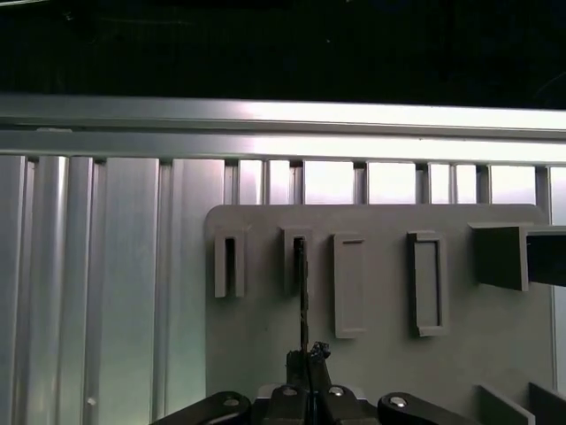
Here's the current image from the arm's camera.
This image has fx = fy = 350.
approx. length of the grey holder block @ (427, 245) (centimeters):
5.9
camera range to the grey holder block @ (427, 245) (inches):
7.9
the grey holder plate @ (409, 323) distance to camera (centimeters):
20.7
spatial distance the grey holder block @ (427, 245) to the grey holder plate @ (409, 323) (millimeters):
48
